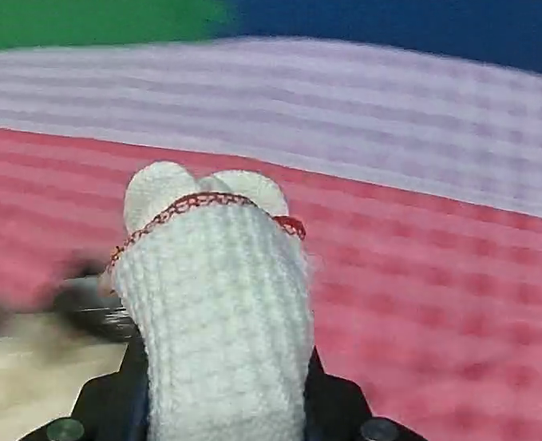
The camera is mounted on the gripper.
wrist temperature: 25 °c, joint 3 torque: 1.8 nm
[request] How far away from the viewer does the surface at (510, 344) sit?
[reply] About 23.0 cm.
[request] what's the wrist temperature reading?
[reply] the wrist temperature is 25 °c.
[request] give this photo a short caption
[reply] white knitted item with red-stitched edge
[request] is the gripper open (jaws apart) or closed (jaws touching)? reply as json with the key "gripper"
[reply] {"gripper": "open"}
[request] How far into the scene is the white sock at (226, 391), counting from the camera?
[reply] About 8.3 cm.
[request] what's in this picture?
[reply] a white knitted item with red edge stitching sits between black gripper jaws, with a pink and pale checked cloth behind it.
